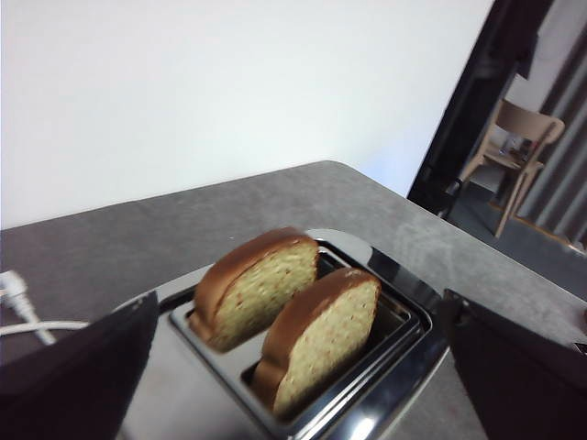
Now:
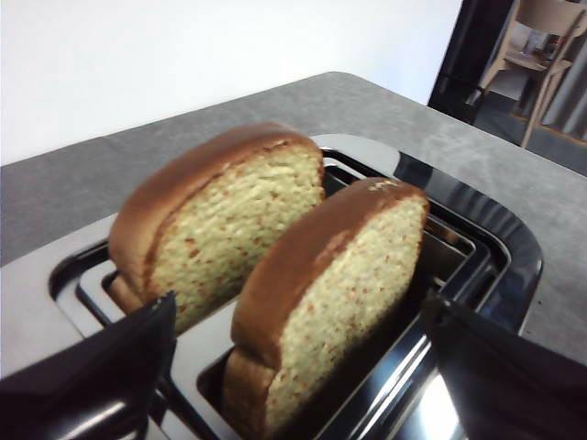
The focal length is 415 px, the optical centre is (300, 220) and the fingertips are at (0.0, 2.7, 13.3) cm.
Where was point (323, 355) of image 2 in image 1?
[309, 373]
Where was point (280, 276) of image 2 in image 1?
[292, 319]
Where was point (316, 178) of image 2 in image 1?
[313, 262]
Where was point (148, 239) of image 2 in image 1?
[220, 292]
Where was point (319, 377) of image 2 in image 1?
[304, 388]
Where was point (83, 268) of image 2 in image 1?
[174, 305]
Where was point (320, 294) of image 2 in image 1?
[312, 332]
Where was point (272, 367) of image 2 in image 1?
[284, 369]
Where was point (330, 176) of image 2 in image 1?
[322, 259]
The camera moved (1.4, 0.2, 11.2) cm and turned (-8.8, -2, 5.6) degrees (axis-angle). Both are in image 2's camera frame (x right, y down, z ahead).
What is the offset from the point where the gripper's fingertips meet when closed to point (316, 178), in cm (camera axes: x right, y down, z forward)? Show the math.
Match in image 1: (313, 262)
Lens distortion: small
With the camera's turn undone = (313, 262) rotated by (8.8, 2, -5.6) degrees = (328, 196)
Shift in y = 196 - 178 = 18 px
Pixels from centre = 196 - 220 = -24 px
Depth = (focal length * move down - pixels from centre * move ahead) / shift = (415 * 0.2 - (-24) * 11.2) / 18 = (83 - (-268.8)) / 18 = 351.8 / 18 = 19.5 cm
Right of the camera = (x - centre x) * depth / focal length = (316 - 300) * 19.5 / 415 = 0.8 cm
Down from the camera = (y - centre y) * depth / focal length = (178 - 220) * 19.5 / 415 = -2.0 cm
From the fingertips = (right, down, depth) - fingertips = (0.8, -2.0, 19.5) - (0.0, 2.7, 13.3) = (0.8, -4.7, 6.2) cm
If I closed now, would that point be between the fingertips? no
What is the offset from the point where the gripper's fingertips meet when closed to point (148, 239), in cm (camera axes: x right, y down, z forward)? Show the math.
Match in image 1: (220, 292)
Lens distortion: small
With the camera's turn undone = (220, 292) rotated by (8.8, 2, -5.6) degrees = (240, 234)
Shift in x = 240 - 148 = 92 px
Pixels from centre = 240 - 300 = -60 px
Depth = (focal length * move right - pixels from centre * move ahead) / shift = (415 * 1.4 - (-60) * 11.2) / 92 = (581 - (-672)) / 92 = 1253 / 92 = 13.6 cm
Right of the camera = (x - centre x) * depth / focal length = (148 - 300) * 13.6 / 415 = -5.0 cm
Down from the camera = (y - centre y) * depth / focal length = (239 - 220) * 13.6 / 415 = 0.6 cm
From the fingertips = (right, down, depth) - fingertips = (-5.0, 0.6, 13.6) - (0.0, 2.7, 13.3) = (-5.0, -2.1, 0.3) cm
If I closed now, would that point be between the fingertips? no
